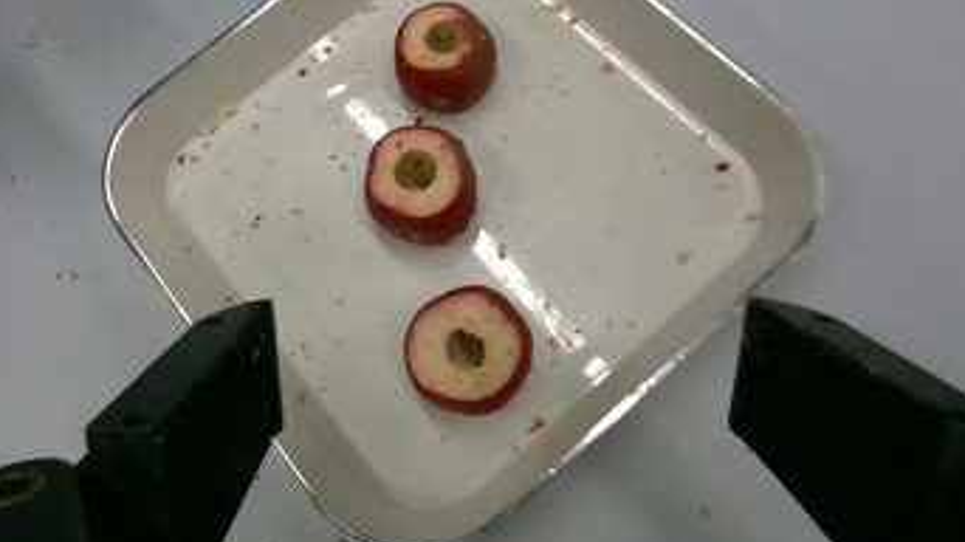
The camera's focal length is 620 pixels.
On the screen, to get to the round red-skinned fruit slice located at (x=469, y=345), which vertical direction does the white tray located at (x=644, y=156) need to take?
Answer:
down
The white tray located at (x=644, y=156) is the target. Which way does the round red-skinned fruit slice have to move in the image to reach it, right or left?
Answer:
right
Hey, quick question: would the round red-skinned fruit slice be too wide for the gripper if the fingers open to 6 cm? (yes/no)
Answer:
no
